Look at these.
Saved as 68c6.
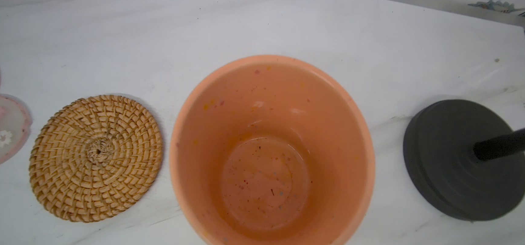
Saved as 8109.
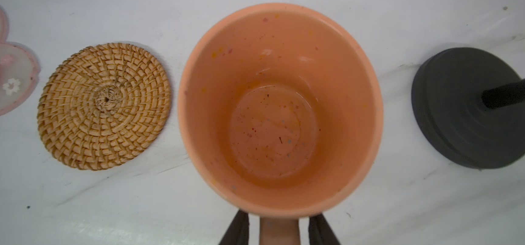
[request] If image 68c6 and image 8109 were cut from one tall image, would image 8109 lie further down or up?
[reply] down
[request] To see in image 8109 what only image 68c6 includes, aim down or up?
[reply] up
